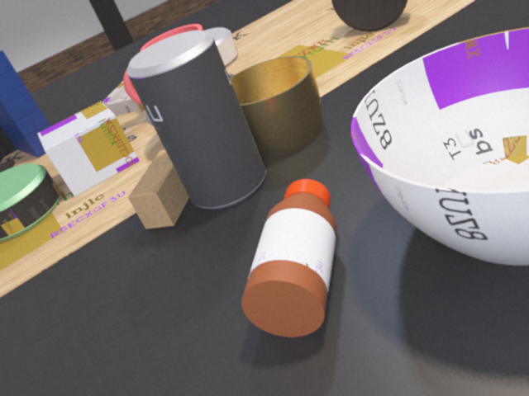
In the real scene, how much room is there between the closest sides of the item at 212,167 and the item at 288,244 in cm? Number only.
5.9
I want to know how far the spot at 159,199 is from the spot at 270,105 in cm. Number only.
11.3
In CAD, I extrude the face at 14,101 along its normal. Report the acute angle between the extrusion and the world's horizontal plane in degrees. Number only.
0
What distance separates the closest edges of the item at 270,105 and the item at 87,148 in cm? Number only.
11.0
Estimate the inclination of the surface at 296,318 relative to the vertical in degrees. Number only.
0
